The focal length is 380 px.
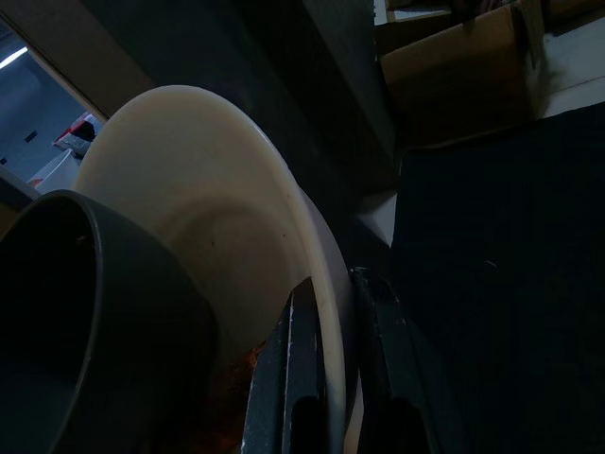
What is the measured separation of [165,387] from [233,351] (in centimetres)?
3.4

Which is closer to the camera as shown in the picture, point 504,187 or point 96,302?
point 96,302

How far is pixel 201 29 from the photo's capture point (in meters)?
0.797

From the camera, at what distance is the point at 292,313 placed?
8.1 cm

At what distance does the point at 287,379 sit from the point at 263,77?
88.6 centimetres

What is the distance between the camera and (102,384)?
3.55 inches

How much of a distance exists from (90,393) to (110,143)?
0.299 ft

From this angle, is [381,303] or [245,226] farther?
[245,226]

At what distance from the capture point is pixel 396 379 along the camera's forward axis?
67mm

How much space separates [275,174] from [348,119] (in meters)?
0.960

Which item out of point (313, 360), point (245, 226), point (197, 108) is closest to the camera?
point (313, 360)

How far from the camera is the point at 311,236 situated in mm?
76

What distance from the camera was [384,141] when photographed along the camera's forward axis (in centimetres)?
107.2

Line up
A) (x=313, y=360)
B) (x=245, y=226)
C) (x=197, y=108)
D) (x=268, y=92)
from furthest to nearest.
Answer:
(x=268, y=92)
(x=245, y=226)
(x=197, y=108)
(x=313, y=360)

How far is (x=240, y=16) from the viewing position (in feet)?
2.757

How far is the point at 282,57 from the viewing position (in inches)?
35.19

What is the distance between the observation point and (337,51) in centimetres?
95.4

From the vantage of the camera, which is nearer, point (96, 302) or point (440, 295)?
point (96, 302)

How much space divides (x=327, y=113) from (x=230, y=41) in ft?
0.957

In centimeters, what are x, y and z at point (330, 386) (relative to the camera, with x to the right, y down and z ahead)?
(0.5, 3.0, 7.0)

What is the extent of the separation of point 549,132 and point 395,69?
1.401 ft

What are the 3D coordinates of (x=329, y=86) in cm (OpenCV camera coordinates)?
(6.6, -34.0, 94.7)

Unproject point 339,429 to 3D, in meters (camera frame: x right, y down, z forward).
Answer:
(0.007, 0.036, 0.068)
